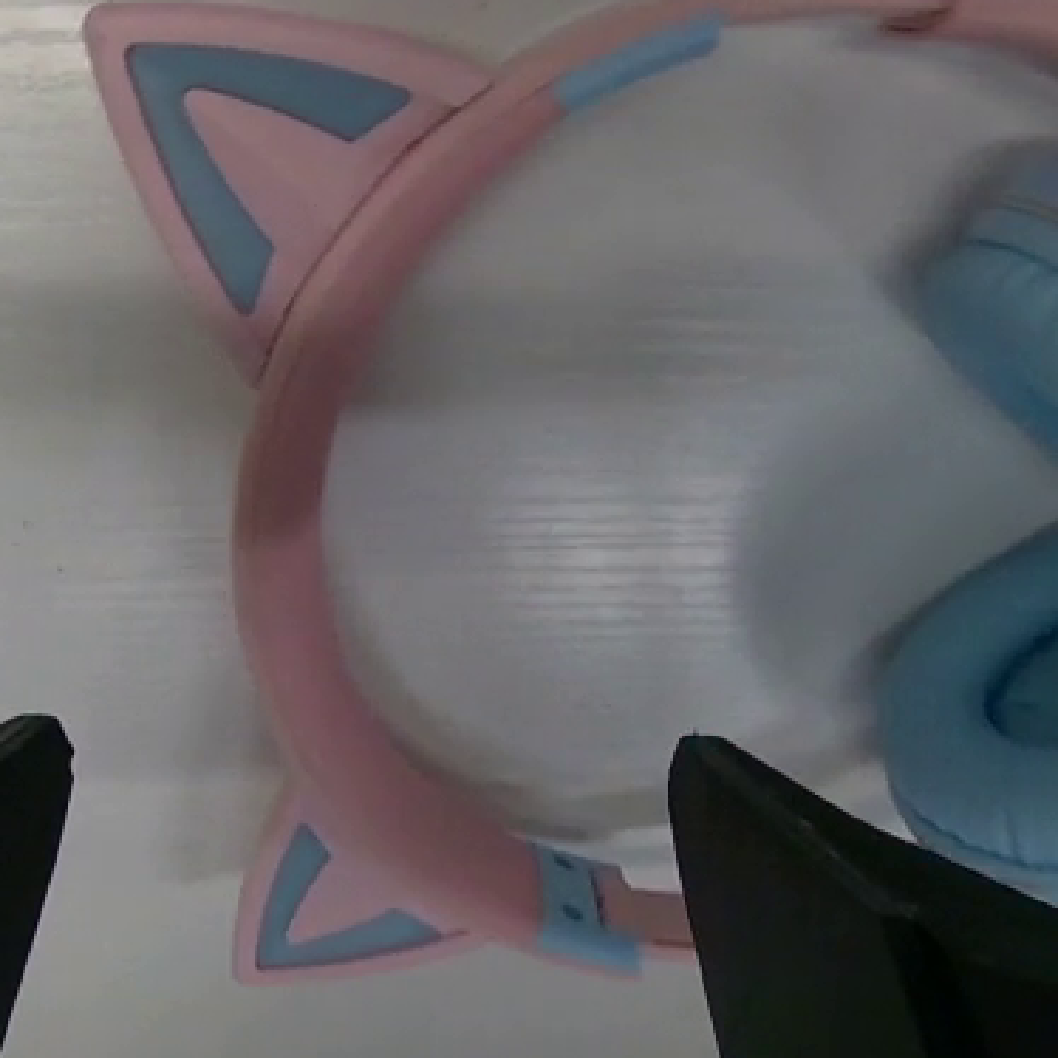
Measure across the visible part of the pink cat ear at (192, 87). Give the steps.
Real size ≈ 4.6 cm
Opposite edges: (93, 9), (349, 210)
Size in pixels = √((349 - 93)² + (210 - 9)²) = 325 px
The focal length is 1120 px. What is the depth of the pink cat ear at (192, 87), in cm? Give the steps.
Depth = focal length · real size / size in pixels = 1120 · 4.6 / 325 = 15.9 cm
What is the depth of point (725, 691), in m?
0.23
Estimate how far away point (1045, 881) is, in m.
0.19
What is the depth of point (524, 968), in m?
0.26
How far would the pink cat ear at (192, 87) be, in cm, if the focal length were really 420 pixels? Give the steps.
Depth = focal length · real size / size in pixels = 420 · 4.6 / 325 = 5.9 cm
